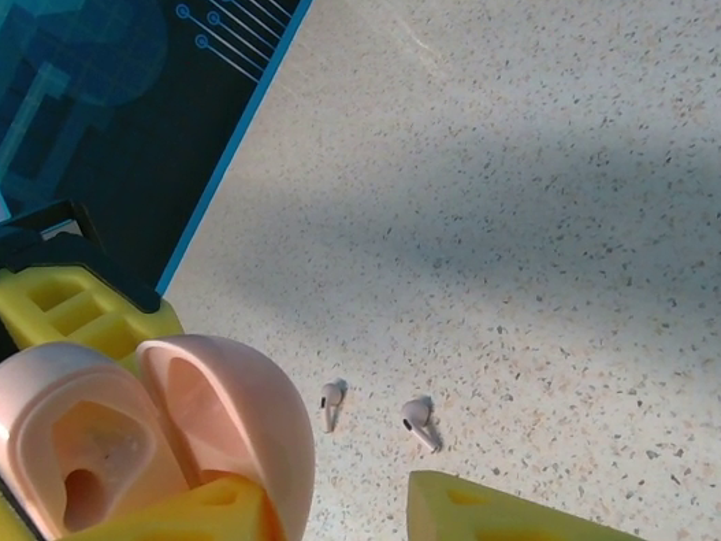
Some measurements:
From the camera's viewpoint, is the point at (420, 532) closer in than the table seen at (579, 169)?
yes
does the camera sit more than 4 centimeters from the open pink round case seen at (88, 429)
yes
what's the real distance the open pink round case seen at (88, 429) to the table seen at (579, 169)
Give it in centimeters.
Close to 28.6 centimeters.
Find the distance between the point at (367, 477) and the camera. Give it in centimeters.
Estimated at 31.4 centimeters.
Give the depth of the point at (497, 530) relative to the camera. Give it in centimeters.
Looks like 7.0 centimeters.
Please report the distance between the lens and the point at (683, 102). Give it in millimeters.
The camera is 273 millimeters from the point at (683, 102).
